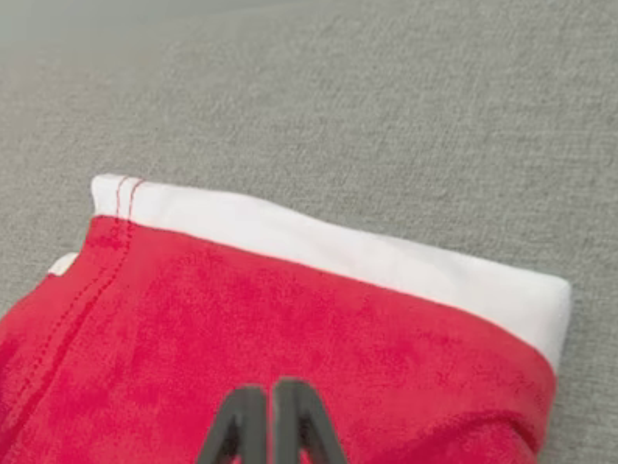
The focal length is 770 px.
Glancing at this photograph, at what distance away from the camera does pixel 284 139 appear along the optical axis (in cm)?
28.1

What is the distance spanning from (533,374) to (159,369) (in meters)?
0.083

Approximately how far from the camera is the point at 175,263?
191mm

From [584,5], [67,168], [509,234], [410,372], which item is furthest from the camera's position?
[67,168]

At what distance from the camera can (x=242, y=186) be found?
0.900 feet

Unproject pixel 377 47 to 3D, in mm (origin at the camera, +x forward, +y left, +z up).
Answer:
(294, -24, 67)

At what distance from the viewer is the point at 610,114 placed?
223 millimetres

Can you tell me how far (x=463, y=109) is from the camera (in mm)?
250

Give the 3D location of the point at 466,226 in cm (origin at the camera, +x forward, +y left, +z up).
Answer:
(21.8, -4.3, 0.1)

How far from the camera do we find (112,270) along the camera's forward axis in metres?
0.198

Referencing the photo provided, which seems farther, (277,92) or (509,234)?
(277,92)

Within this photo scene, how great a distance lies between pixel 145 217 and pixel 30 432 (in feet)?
0.210

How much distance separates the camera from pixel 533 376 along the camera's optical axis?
15.0 centimetres

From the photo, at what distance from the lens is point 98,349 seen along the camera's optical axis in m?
0.183

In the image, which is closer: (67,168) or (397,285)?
(397,285)

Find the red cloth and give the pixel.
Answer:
[198,419]

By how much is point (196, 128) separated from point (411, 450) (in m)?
0.197

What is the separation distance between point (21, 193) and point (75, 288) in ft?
0.524
